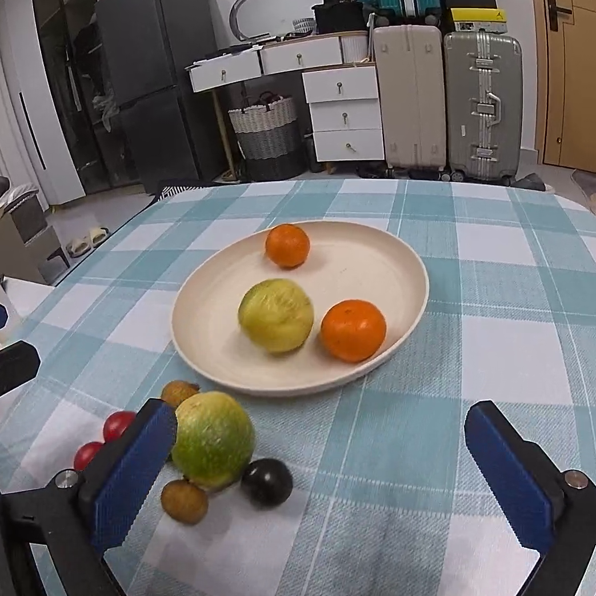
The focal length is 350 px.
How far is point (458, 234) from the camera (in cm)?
36.8
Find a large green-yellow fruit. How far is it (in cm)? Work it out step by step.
Position in the image: (277, 311)
Opposite edges: (248, 291), (306, 338)
Size in pixels = √((306 - 248)² + (338 - 291)²) = 75 px
True size ≈ 5.4 cm
Depth = focal length × true size / size in pixels = 350 × 5.4 / 75 = 25.2 cm
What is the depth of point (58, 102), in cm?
228.8
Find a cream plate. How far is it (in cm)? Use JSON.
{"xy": [354, 262], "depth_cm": 33.9}
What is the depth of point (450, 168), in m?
2.004
